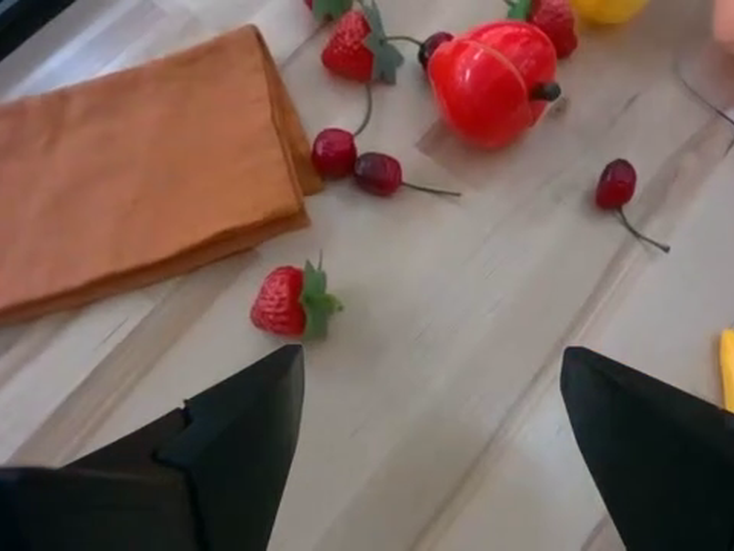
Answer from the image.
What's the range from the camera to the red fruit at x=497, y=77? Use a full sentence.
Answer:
The camera is separated from the red fruit at x=497, y=77 by 21.9 centimetres.
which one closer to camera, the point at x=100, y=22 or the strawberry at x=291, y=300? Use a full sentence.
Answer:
Looking at the point at x=100, y=22 and the strawberry at x=291, y=300, what sits nearer the lens is the strawberry at x=291, y=300.
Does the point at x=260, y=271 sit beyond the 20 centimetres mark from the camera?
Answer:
Yes.
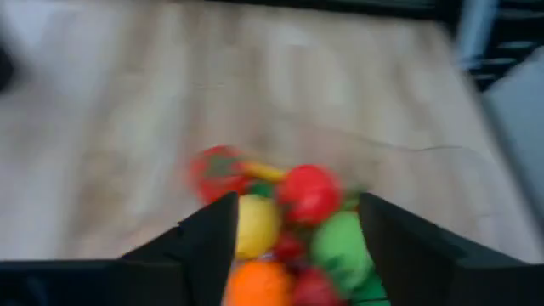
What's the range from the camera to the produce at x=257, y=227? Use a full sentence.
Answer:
The camera is separated from the produce at x=257, y=227 by 23.0 centimetres.
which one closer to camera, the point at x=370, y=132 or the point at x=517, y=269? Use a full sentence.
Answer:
Looking at the point at x=370, y=132 and the point at x=517, y=269, what sits nearer the lens is the point at x=517, y=269.
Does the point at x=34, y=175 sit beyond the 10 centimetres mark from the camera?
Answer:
Yes.
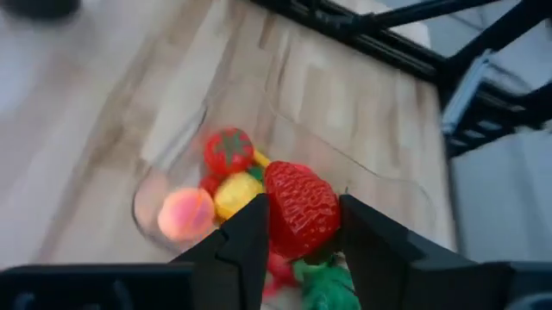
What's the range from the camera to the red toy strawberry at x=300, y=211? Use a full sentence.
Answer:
The camera is separated from the red toy strawberry at x=300, y=211 by 9.7 centimetres.
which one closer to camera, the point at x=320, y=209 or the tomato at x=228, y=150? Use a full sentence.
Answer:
Looking at the point at x=320, y=209 and the tomato at x=228, y=150, what sits nearer the lens is the point at x=320, y=209.
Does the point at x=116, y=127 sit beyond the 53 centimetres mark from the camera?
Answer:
No.
